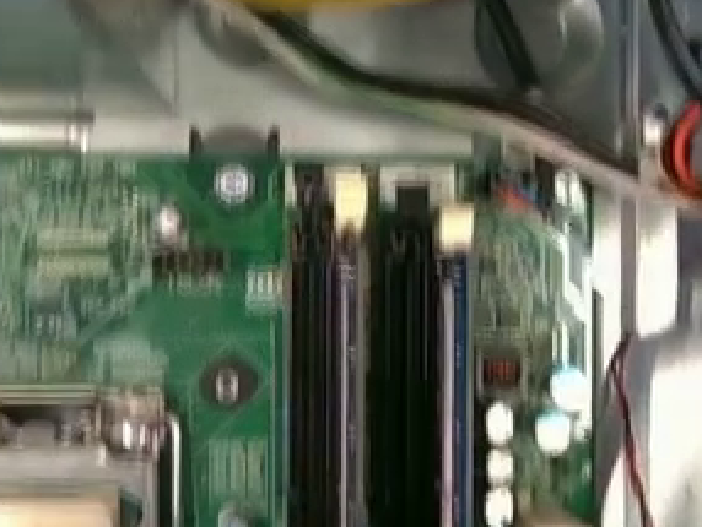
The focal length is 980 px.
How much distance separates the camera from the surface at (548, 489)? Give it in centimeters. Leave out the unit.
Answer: 21.2
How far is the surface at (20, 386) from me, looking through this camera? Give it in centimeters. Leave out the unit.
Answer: 20.5
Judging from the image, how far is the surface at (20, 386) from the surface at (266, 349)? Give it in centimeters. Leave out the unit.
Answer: 5.3
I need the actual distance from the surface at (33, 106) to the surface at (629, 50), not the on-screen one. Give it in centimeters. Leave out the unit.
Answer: 13.3
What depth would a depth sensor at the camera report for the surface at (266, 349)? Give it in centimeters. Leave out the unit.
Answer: 21.0
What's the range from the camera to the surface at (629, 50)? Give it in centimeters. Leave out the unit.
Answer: 22.3
